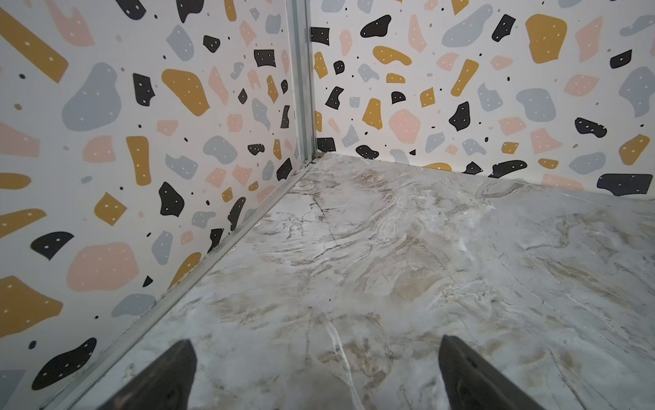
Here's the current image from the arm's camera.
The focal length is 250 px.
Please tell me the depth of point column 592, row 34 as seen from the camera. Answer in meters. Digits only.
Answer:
0.340
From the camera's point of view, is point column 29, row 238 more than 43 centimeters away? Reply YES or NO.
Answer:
NO
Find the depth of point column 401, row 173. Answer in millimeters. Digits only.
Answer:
449
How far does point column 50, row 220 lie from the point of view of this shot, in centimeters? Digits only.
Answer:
20.5
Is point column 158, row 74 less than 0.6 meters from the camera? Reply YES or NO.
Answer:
YES
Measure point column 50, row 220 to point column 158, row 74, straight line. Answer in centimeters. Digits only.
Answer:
16.8
